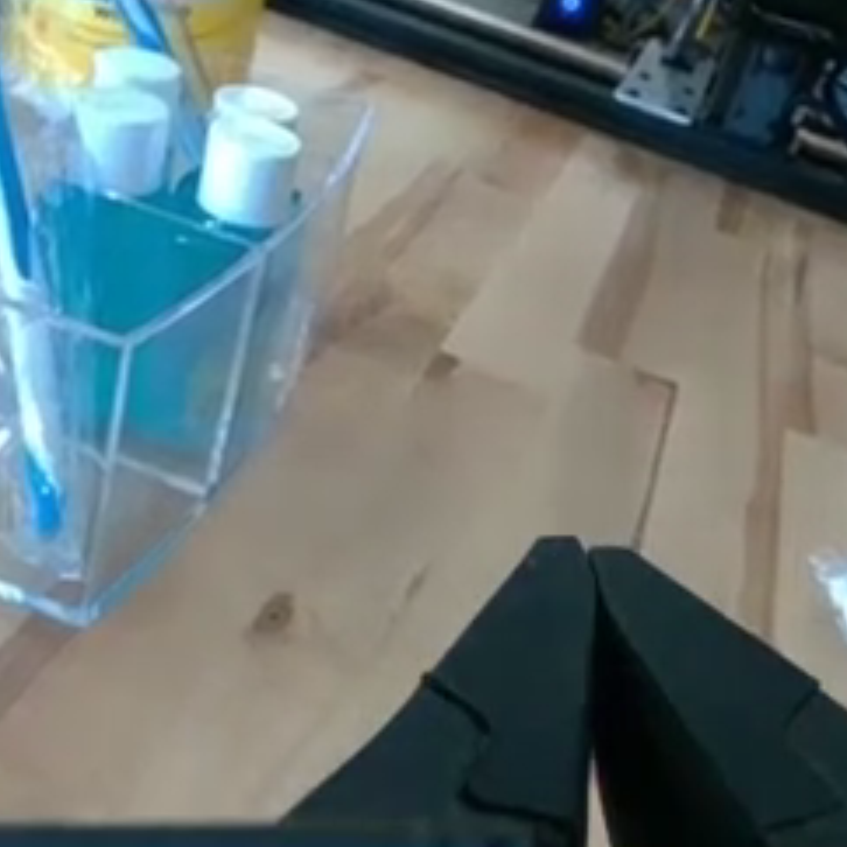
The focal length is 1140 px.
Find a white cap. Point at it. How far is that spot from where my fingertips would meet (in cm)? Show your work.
Where the fingertips would meet: pixel (586, 591), depth ≈ 11.0 cm
White cap: pixel (250, 159), depth ≈ 27.4 cm
Ahead = object depth - fingertip depth = 27.4 - 11.0 = 16.4 cm
Right of the fingertips ≈ -6.6 cm
Down from the fingertips ≈ -7.6 cm
Total distance = √(ahead² + right² + down²) = √(16.4² + (-6.6)² + (-7.6)²) = 19.2 cm
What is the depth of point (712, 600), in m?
0.336
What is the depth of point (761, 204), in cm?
66.6
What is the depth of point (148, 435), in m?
0.295
